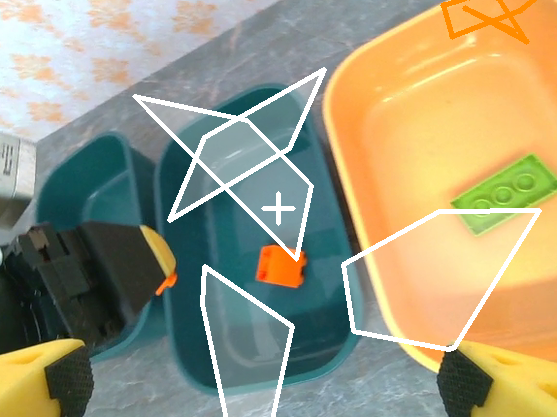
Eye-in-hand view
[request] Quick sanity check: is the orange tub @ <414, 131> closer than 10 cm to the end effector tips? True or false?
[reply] False
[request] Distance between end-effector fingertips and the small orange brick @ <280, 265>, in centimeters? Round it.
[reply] Something like 23 cm.
